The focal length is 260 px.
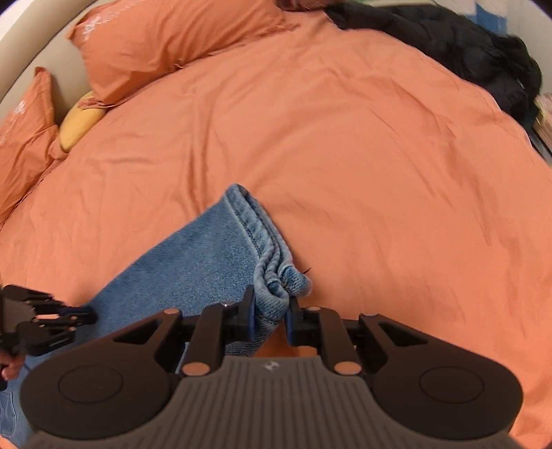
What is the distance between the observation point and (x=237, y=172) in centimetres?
32.8

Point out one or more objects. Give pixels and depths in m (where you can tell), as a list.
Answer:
- yellow cushion (81, 121): 0.611 m
- jeans (276, 276)
- denim (193, 263)
- black jacket (466, 45)
- orange bed cover (345, 155): 0.291 m

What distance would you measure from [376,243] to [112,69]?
840 mm

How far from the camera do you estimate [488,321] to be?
16.8 centimetres

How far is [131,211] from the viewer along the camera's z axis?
0.367m

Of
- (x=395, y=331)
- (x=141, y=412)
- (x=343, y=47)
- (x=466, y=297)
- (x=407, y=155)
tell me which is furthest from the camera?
(x=343, y=47)

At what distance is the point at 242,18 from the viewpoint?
1.710 ft

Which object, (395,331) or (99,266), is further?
(99,266)

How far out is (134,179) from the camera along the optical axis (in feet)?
1.322

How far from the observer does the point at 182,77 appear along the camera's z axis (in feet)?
1.806

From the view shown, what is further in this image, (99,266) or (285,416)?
(99,266)

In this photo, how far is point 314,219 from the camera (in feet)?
0.873

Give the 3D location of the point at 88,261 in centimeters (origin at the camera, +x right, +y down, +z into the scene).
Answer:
(-32.3, 4.9, 35.3)

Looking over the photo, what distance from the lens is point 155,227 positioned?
33.4 centimetres

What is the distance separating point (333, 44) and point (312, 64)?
0.109 m

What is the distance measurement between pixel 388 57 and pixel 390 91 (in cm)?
13.4

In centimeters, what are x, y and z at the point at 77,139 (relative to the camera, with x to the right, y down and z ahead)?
(-66.1, -30.8, 62.1)

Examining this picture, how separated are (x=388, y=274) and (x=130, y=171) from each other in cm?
45.5
